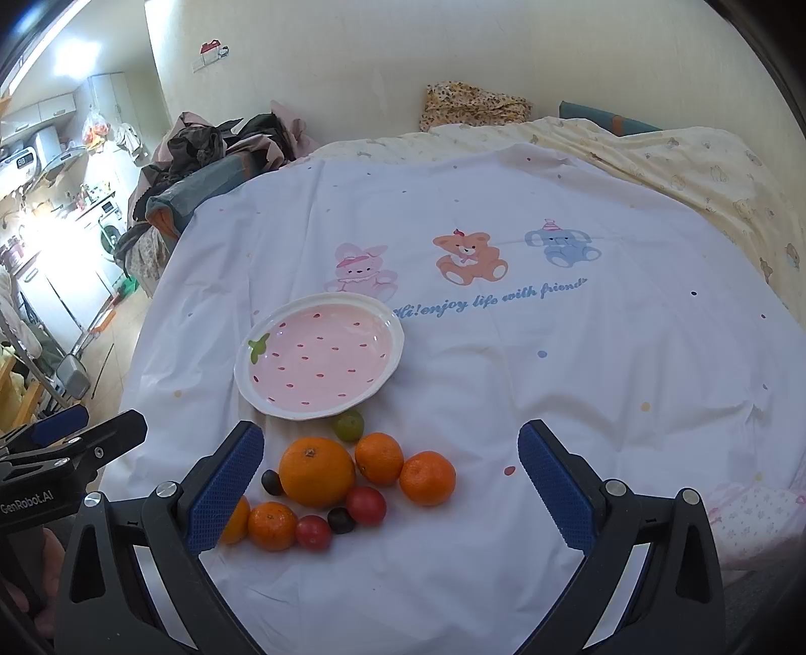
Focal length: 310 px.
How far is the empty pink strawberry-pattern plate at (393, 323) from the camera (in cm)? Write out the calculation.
True size ≈ 19.6 cm
Edges: (236, 384), (402, 329)
Apparent size = √((402 − 236)² + (384 − 329)²) = 175 px
Depth = focal length × true size / apparent size = 310 × 19.6 / 175 = 34.7 cm
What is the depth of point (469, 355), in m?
0.321
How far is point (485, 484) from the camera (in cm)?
22.2
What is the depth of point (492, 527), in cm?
19.1
